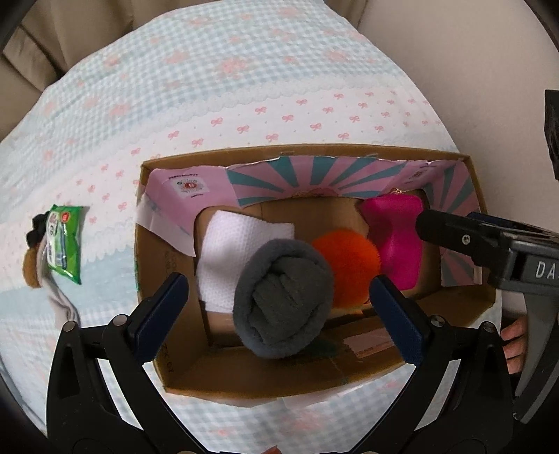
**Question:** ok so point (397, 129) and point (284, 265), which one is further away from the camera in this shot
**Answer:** Point (397, 129).

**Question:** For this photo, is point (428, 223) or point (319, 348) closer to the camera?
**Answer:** Point (428, 223).

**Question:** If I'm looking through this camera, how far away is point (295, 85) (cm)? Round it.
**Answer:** 29 cm.

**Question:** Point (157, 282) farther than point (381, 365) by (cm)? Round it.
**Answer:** 3 cm.

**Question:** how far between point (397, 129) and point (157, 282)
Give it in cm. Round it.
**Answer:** 37 cm.

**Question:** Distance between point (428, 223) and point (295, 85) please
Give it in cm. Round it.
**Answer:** 28 cm.

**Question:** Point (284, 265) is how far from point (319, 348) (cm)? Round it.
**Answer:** 8 cm.

